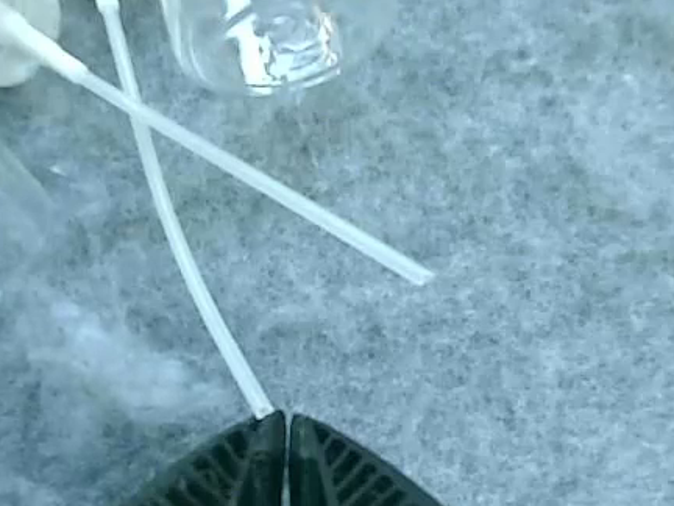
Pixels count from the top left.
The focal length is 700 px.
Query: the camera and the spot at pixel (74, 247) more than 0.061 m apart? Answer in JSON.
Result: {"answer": true}
